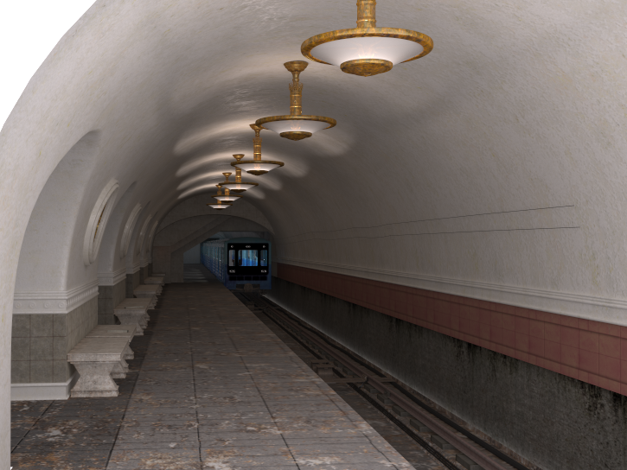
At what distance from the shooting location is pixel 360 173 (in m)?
15.1

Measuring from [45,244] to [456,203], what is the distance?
19.5 feet

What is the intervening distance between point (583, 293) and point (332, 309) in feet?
47.1

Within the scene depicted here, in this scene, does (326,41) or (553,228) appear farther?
(553,228)

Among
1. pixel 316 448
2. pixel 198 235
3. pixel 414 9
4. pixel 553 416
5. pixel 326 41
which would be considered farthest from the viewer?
pixel 198 235

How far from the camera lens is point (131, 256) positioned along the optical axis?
20.4 meters

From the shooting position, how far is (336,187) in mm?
17724

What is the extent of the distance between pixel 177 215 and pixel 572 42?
1090 inches

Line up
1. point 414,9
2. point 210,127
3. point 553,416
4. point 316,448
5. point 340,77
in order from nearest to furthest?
point 316,448
point 414,9
point 553,416
point 340,77
point 210,127

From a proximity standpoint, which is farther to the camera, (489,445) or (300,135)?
(489,445)

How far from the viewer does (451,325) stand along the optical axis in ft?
40.7

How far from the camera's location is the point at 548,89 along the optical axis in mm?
7362

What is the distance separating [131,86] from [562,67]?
387 centimetres

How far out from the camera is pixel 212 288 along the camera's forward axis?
30.2m

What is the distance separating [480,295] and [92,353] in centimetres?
555

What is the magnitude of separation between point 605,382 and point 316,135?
25.8 feet

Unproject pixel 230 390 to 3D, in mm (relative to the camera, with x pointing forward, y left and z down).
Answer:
(9203, 1003, 1874)

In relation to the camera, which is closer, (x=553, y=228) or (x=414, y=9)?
(x=414, y=9)

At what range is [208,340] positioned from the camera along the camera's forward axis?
1390 cm

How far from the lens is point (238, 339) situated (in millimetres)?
14191

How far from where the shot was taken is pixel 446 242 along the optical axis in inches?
487

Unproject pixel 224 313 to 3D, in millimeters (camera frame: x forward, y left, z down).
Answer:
(19546, 2284, 2006)

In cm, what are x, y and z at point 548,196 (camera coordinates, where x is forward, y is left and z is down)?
(869, -260, -43)
